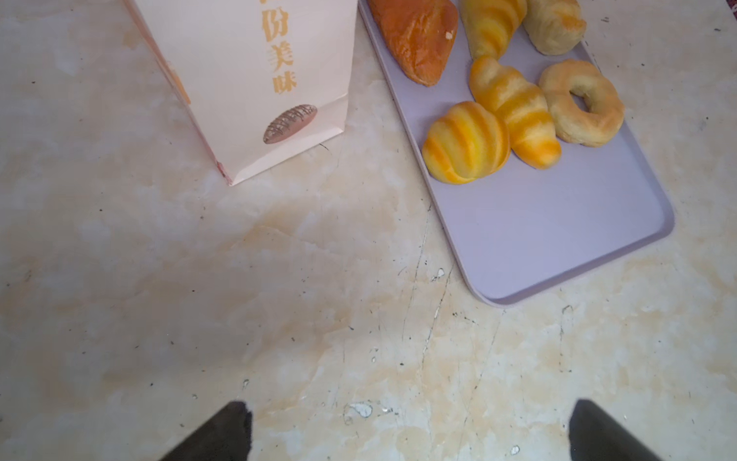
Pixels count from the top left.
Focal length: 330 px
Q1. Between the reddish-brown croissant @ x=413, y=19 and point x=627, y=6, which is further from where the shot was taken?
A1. point x=627, y=6

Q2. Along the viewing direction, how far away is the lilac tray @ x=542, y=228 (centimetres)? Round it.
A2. 31 cm

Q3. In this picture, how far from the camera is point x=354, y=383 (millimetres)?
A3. 250 mm

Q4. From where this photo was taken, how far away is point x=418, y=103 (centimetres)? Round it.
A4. 34 cm

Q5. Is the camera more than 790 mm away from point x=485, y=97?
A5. no

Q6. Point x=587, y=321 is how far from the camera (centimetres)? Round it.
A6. 29 cm

